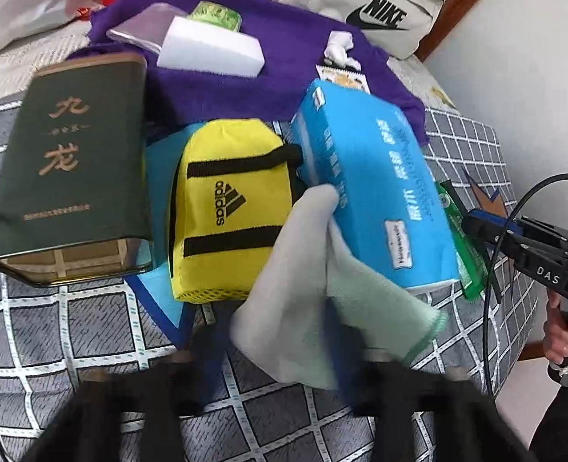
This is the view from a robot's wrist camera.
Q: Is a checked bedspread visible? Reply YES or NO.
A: YES
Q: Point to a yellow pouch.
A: column 229, row 202
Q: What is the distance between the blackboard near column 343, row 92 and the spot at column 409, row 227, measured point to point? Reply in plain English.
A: I can't spot any blackboard.
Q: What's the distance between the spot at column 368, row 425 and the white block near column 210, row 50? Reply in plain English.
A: About 29.6 cm apart.
